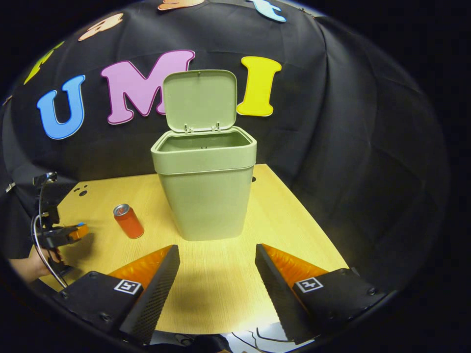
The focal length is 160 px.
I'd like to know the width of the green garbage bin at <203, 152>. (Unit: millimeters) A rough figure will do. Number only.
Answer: 185
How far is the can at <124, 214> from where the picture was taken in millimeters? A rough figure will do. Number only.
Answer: 365
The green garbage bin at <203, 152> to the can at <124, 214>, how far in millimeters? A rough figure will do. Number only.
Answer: 290
